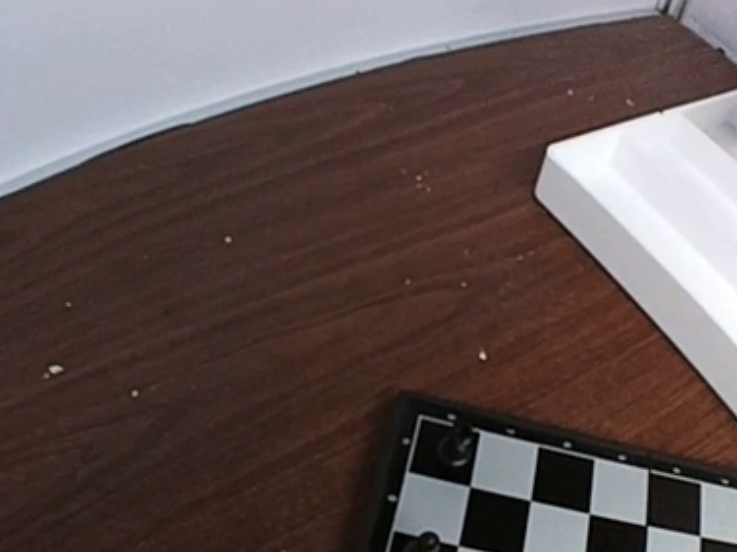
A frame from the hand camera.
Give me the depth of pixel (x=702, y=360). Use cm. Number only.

37.5

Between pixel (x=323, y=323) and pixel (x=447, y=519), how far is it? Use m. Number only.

0.141

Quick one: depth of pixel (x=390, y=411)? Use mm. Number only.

353

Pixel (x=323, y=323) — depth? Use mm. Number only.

389

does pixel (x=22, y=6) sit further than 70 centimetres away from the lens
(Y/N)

N

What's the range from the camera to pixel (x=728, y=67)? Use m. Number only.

0.654

